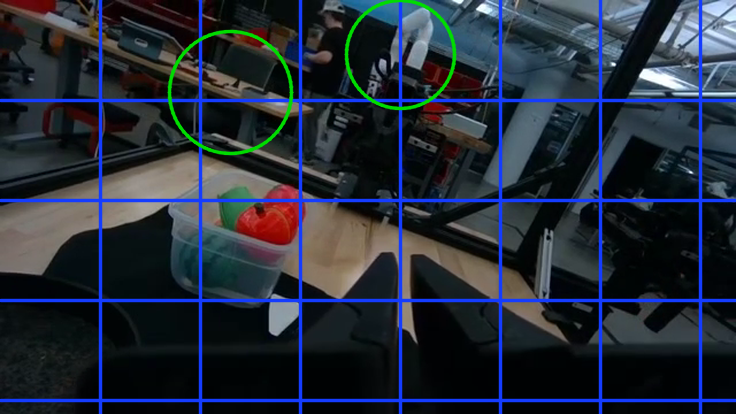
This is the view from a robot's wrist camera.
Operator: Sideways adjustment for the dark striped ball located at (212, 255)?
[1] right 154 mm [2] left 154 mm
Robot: 2
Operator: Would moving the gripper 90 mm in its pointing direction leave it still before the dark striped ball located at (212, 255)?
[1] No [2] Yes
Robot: 2
